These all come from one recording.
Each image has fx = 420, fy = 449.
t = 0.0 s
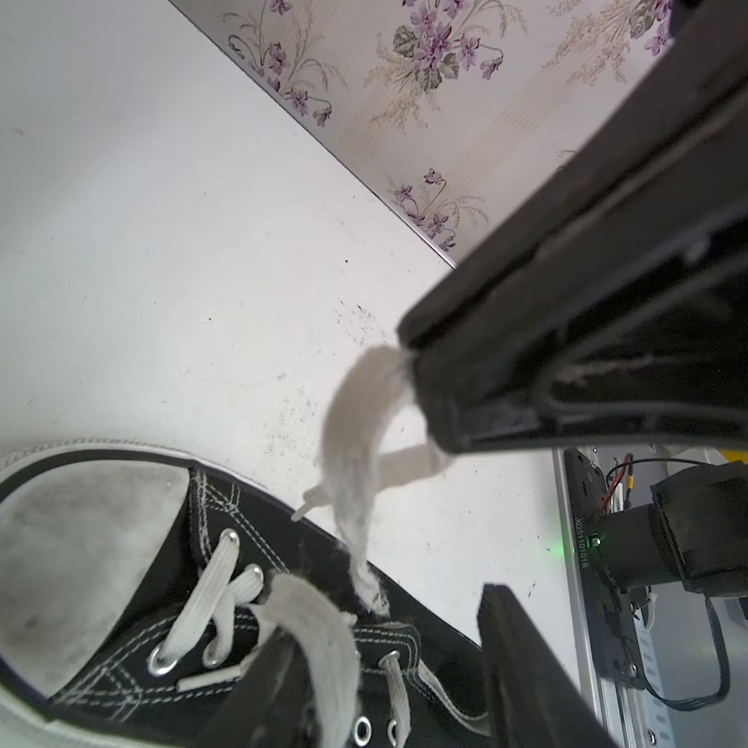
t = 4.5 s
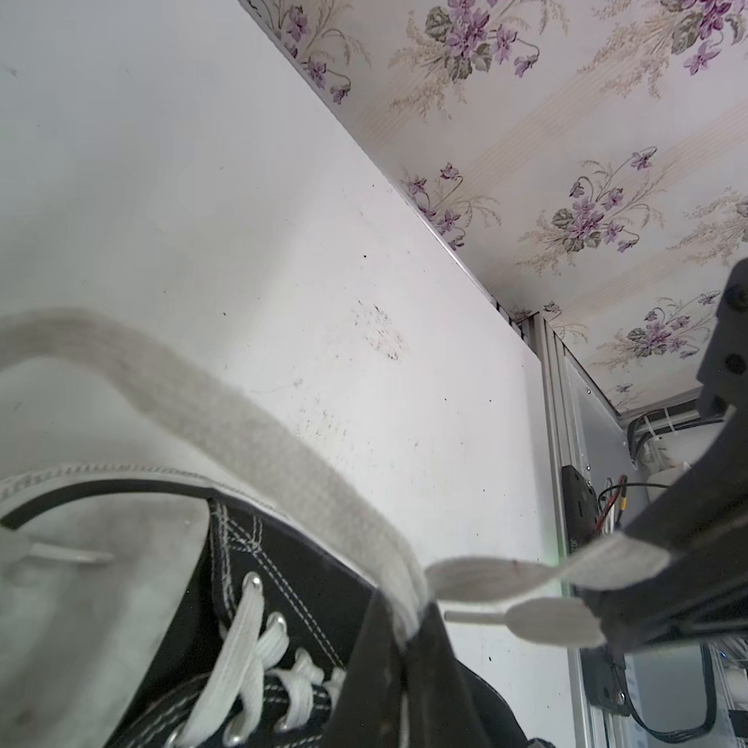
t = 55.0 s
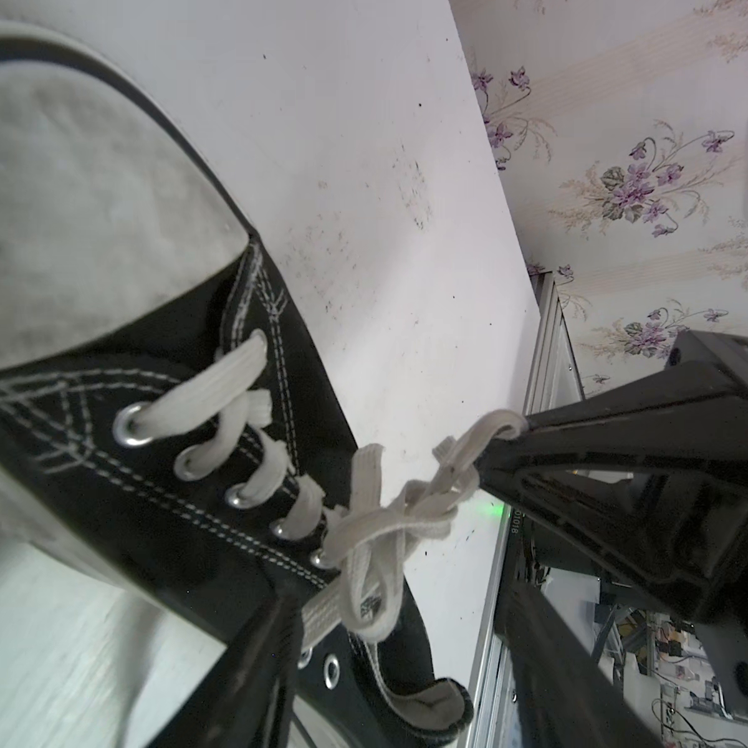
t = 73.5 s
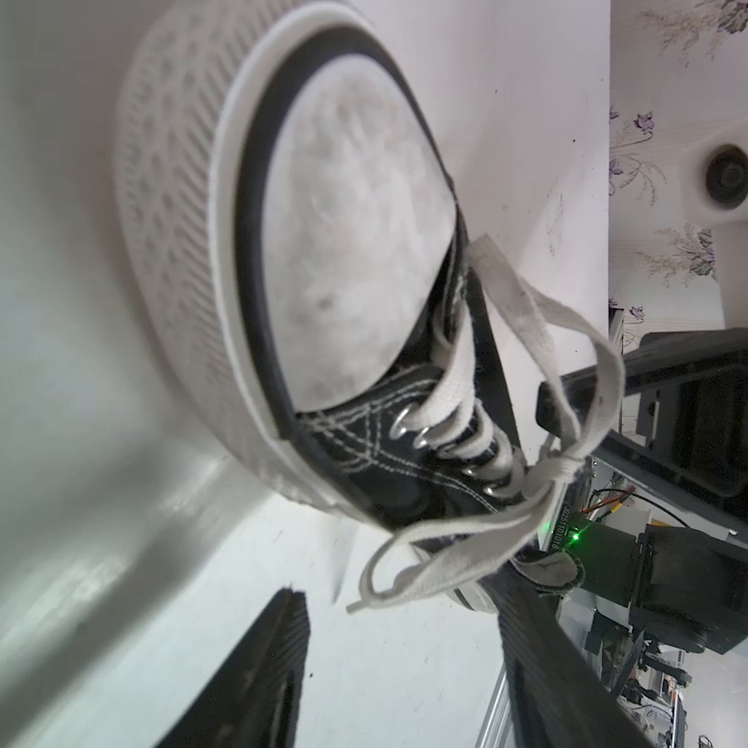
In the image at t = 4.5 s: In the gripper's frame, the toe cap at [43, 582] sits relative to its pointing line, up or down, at 3 millimeters up.
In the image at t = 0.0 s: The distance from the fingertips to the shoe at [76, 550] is 102 millimeters.
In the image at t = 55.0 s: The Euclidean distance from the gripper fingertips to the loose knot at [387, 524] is 20 millimeters.
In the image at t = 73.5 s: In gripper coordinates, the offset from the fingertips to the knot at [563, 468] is 48 millimeters to the right, 4 millimeters up and 40 millimeters forward.
